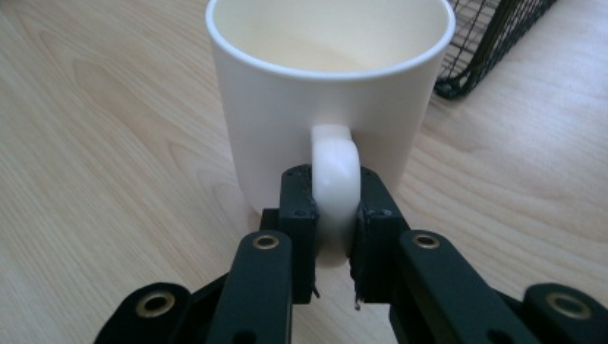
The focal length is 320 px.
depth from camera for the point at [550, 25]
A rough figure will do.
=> 26 centimeters.
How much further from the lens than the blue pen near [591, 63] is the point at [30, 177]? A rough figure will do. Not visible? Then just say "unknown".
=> unknown
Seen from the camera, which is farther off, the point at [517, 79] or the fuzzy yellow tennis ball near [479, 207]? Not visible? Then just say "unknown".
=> unknown
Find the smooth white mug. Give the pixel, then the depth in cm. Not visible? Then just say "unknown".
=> [331, 92], 8 centimeters
